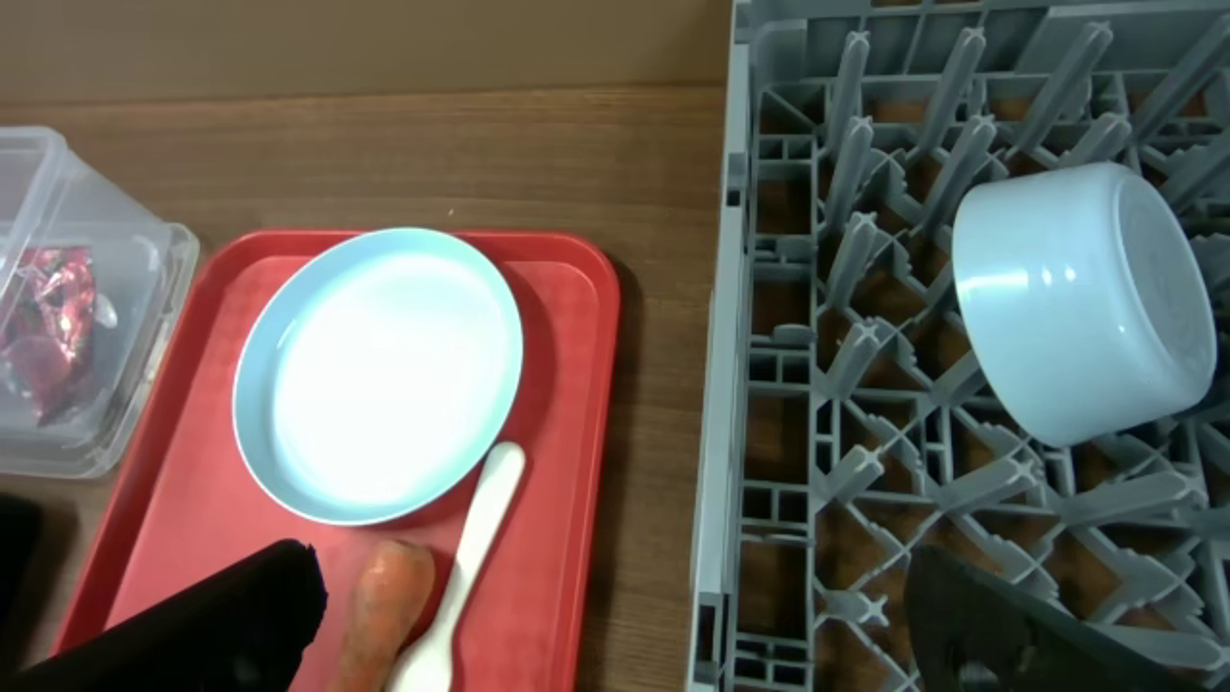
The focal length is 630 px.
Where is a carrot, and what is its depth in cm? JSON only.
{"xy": [391, 594], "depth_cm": 30.1}
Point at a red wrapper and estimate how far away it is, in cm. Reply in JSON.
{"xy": [49, 295], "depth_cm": 36.6}
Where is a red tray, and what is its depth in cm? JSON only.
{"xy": [195, 518], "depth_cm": 37.5}
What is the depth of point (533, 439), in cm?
35.3
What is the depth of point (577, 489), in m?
0.335
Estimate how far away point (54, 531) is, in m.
0.392
